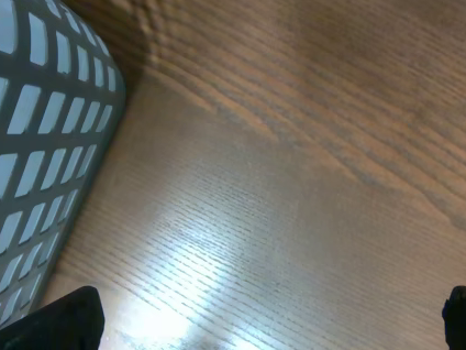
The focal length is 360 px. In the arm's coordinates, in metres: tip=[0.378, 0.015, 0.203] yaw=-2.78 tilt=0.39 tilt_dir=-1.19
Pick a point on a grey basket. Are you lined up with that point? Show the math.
Grey basket: at (21, 90)
Going straight down, the gripper lands at: (271, 203)
Error right in the image ~ -0.109 m
Error up in the image ~ 0.067 m
Image right, in the arm's axes = (cos(yaw), sin(yaw)) = (cos(-2.78), sin(-2.78)) = (-0.935, -0.354)
Image up, in the arm's axes = (-sin(yaw), cos(yaw)) = (0.354, -0.935)
Move = error right * image right + error up * image up = -0.109 * (-0.935, -0.354) + 0.067 * (0.354, -0.935) = (0.126, -0.024) m
Target = tip + move = (0.378, 0.015) + (0.126, -0.024) = (0.504, -0.009) m
Length of the move = sqrt(0.126**2 + (-0.024)**2) = 0.128 m
Lined up (within 0.02 m)? 0.128 >= 0.02, so no
